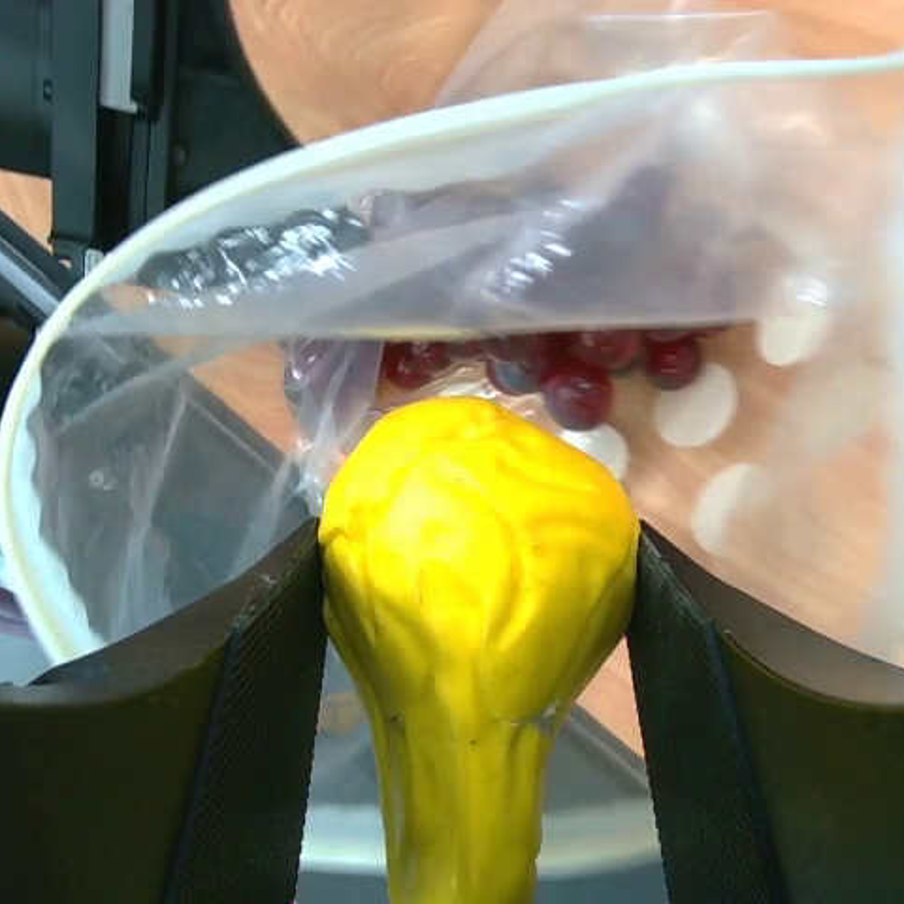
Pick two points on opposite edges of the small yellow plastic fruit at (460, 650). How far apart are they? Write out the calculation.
True span ≈ 4.5 cm
Endpoints: (339, 650), (611, 650)
Apparent span = 611 − 339 = 272 px
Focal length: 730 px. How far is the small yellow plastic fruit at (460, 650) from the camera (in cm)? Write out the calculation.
Depth = focal length × true span ÷ apparent span = 730 × 4.5 ÷ 272 = 12.1 cm
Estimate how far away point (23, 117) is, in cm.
18.7
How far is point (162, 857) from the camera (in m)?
0.07
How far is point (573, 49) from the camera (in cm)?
28.5
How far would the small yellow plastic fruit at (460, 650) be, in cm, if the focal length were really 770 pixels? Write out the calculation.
Depth = focal length × true span ÷ apparent span = 770 × 4.5 ÷ 272 = 12.7 cm
